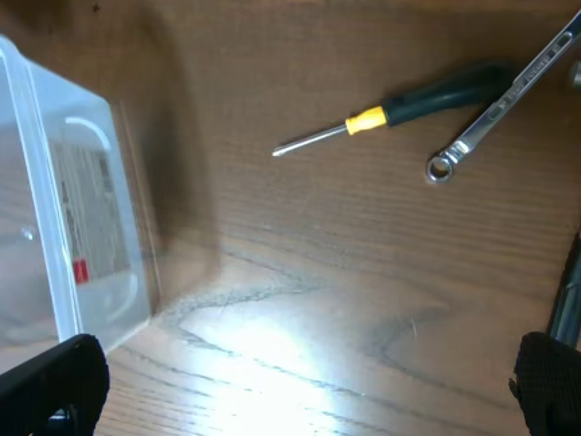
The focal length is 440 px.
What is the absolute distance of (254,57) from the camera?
0.938ft

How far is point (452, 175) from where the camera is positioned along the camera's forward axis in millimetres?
265

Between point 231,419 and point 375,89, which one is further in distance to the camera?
point 231,419

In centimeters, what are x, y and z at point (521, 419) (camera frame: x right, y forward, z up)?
(14.1, 26.2, -12.2)

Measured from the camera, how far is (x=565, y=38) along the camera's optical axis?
0.245m

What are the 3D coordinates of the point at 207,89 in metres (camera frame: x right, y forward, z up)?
(-0.055, 0.293, 0.086)

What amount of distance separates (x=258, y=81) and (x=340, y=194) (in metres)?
0.092

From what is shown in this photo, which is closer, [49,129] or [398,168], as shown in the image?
[49,129]

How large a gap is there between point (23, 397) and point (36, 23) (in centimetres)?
33.0

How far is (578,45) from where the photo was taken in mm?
248

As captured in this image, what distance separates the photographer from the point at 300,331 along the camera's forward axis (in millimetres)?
286

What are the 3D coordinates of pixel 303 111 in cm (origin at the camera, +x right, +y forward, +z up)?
(0.9, 28.1, 6.9)

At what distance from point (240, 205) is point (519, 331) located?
0.191m

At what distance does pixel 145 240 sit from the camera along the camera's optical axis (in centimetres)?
30.5

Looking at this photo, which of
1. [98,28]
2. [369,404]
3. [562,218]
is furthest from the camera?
[98,28]

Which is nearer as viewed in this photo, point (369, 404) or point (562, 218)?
point (562, 218)

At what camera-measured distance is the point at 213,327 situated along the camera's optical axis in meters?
0.298

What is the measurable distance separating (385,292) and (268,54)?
0.171m

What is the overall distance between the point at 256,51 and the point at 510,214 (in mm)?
191

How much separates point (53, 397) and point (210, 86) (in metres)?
0.246

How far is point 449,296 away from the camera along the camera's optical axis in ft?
0.877

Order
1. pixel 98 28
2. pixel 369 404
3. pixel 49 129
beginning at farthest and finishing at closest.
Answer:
pixel 98 28
pixel 369 404
pixel 49 129

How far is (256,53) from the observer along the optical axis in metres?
0.286
